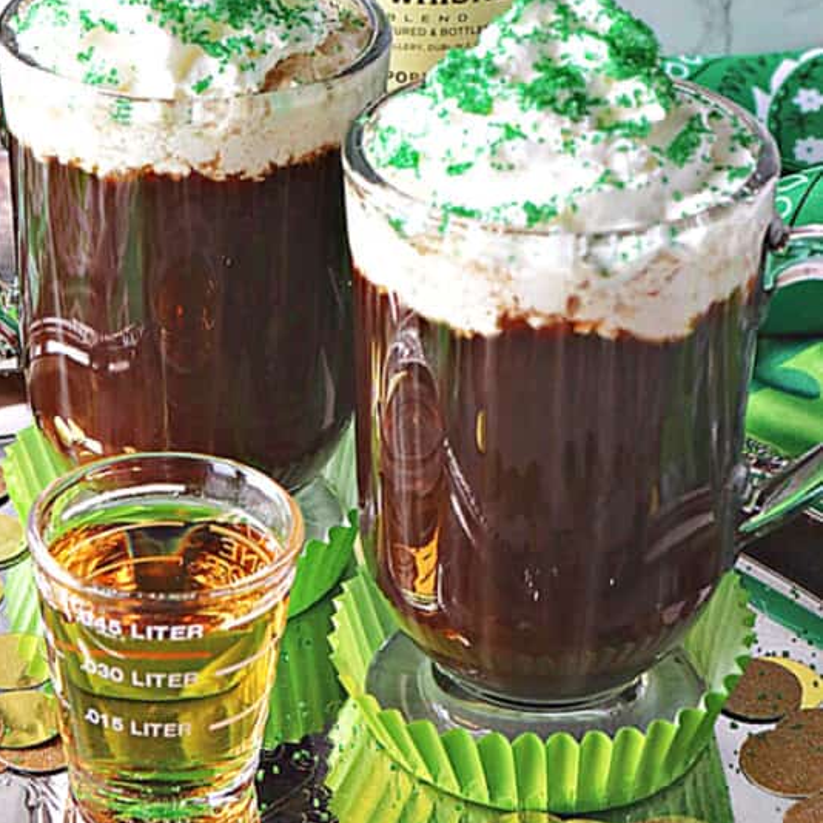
Q: Is the breadth of the shot glass smaller than 8.4 centimeters? (Y/N)
A: Y
Q: how long is the thing, the shot glass
Give it in cm. Answer in a sentence.
A: The true length of the shot glass, not its pixel size, is 6.6 centimeters.
